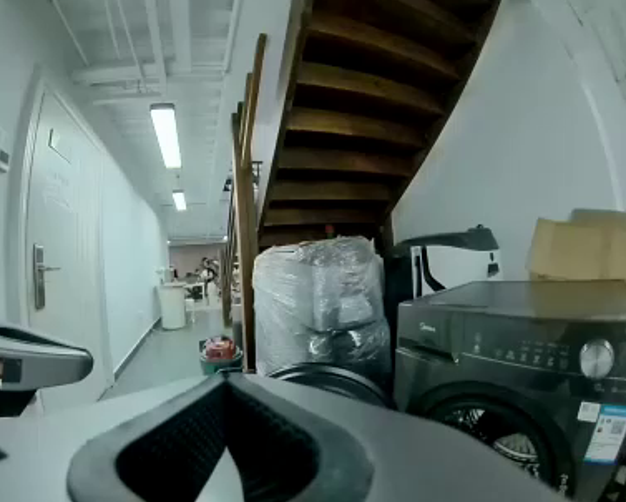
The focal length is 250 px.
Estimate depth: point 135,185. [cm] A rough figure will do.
~249 cm

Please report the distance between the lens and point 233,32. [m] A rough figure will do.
~1.09 m

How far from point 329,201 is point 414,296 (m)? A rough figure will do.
~0.97 m

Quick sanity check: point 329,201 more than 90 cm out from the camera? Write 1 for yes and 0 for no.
1

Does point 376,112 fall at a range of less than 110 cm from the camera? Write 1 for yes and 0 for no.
0

